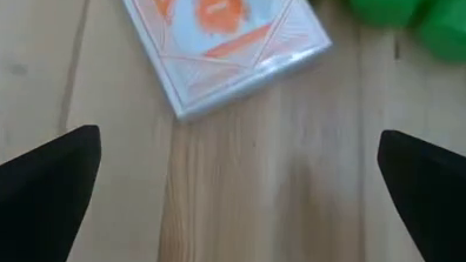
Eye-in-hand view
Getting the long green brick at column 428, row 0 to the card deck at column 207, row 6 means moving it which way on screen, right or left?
left
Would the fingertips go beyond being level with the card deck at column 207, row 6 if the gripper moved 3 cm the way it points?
no
